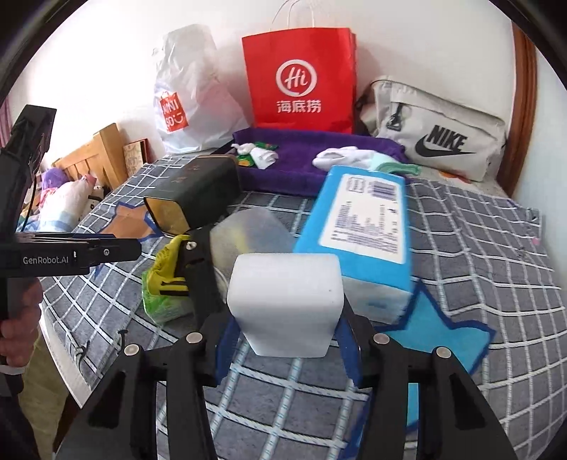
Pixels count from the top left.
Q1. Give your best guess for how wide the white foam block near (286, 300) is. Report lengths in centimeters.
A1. Around 5.1 cm, I'd say.

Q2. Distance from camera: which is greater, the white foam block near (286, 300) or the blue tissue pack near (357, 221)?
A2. The blue tissue pack is further.

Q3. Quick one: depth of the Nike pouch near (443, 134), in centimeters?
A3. Roughly 31.3 cm from the viewpoint.

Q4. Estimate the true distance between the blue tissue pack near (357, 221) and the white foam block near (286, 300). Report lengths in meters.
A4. Looks like 0.107 m.

